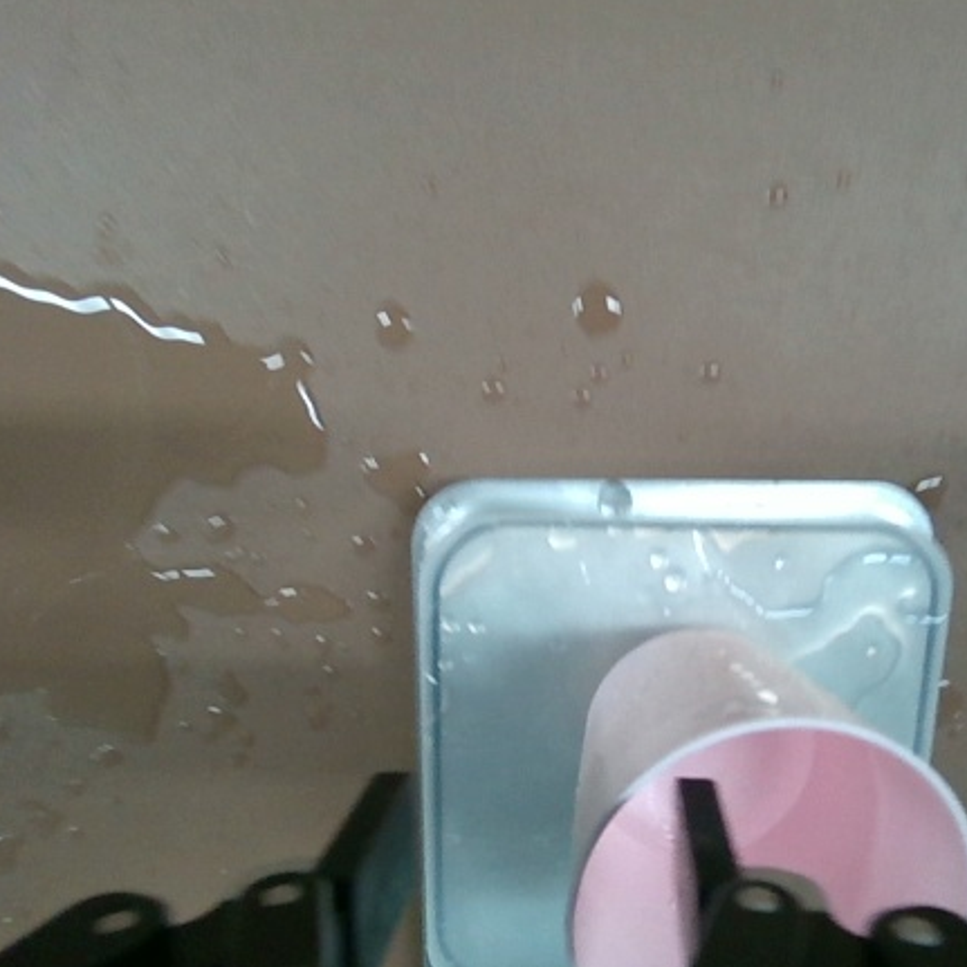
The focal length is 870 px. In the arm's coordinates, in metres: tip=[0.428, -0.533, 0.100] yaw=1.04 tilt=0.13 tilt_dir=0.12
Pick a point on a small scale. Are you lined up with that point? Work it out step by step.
Small scale: pixel (548, 577)
Where the gripper would land: (538, 712)
Gap right in the picture: about 0.004 m
Gap up in the picture: about 0.037 m
Picture right, in the arm's axes = (cos(yaw), sin(yaw)) = (cos(1.04), sin(1.04)) = (0.506, 0.862)
Picture up, in the arm's axes = (-sin(yaw), cos(yaw)) = (-0.862, 0.506)
Move = gap right * picture right + gap up * picture up = 0.004 * (0.506, 0.862) + 0.037 * (-0.862, 0.506) = (-0.030, 0.022) m
Goal = tip + move = (0.428, -0.533) + (-0.030, 0.022) = (0.398, -0.511) m
Distance to move = sqrt((-0.030)^2 + 0.022^2) = 0.037 m
Lined up (within 0.02 m)? 0.037 >= 0.02, so no
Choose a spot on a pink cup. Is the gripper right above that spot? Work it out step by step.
Pink cup: pixel (826, 802)
Where the gripper would land: (538, 712)
Gap right in the picture: about 0.074 m
Gap up in the picture: about -0.021 m
Picture right, in the arm's axes = (cos(yaw), sin(yaw)) = (cos(1.04), sin(1.04)) = (0.506, 0.862)
Picture up, in the arm's axes = (-sin(yaw), cos(yaw)) = (-0.862, 0.506)
Move = gap right * picture right + gap up * picture up = 0.074 * (0.506, 0.862) + (-0.021) * (-0.862, 0.506) = (0.056, 0.053) m
Goal = tip + move = (0.428, -0.533) + (0.056, 0.053) = (0.484, -0.480) m
Distance to move = sqrt(0.056^2 + 0.053^2) = 0.077 m
Lined up (within 0.02 m)? 0.077 >= 0.02, so no
